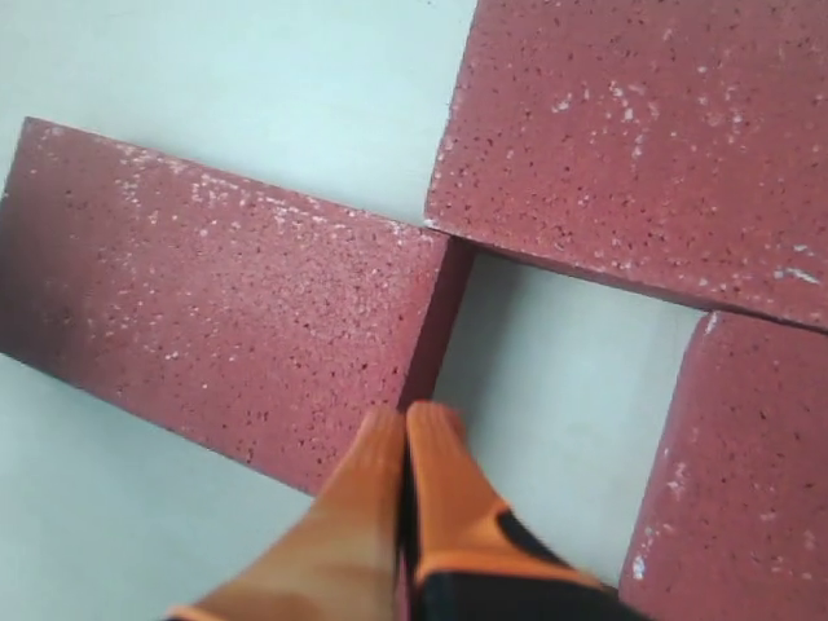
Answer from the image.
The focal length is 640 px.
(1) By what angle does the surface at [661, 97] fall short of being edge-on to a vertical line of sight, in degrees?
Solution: 89
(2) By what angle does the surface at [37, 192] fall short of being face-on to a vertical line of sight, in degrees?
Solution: 1
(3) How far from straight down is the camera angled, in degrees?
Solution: 18
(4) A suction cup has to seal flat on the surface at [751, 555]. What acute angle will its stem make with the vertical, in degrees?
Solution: 0
